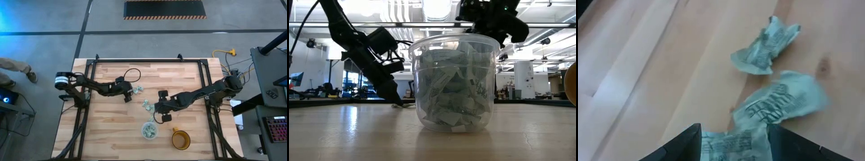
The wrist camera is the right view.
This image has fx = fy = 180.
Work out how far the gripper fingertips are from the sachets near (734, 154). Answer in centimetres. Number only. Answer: 1.3
